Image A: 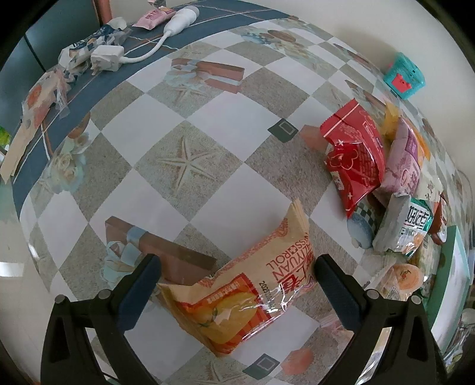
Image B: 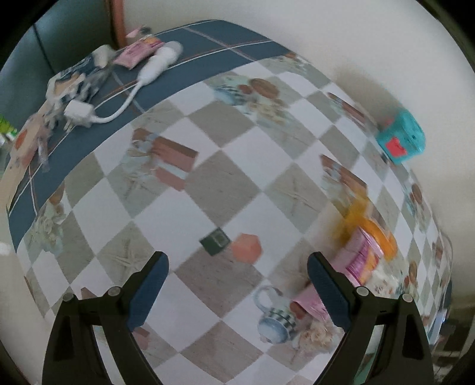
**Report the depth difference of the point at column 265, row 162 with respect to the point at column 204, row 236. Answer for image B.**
by 32 mm

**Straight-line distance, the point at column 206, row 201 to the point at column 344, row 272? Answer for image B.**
About 153 mm, straight-line.

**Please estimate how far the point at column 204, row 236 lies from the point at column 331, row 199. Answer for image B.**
That's roughly 157 mm.

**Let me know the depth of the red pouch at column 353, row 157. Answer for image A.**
Estimated at 117 mm.

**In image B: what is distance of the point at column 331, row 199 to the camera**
Looks like 206 mm.

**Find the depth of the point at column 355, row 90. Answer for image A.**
187 mm, roughly.

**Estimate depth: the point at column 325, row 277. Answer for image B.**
84 mm.

